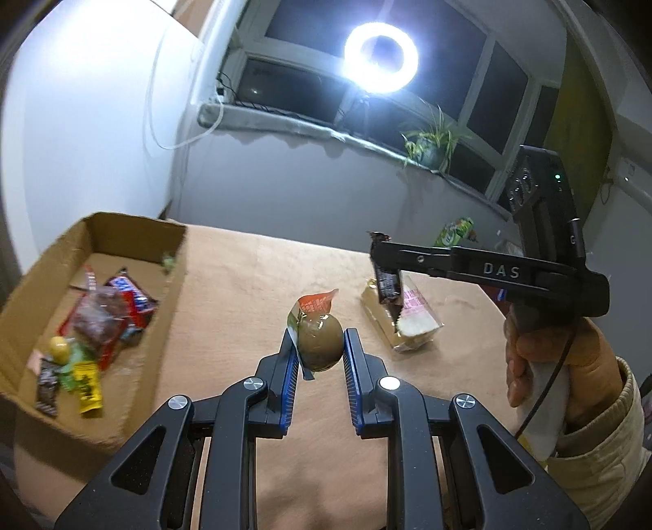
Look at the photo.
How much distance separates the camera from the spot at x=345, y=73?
1.163 meters
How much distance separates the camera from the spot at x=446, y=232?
1.048 meters
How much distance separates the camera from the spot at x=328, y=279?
0.393 meters
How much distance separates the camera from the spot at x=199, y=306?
0.261 meters
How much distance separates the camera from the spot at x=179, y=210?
0.749 meters
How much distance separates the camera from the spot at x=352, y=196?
0.865 meters
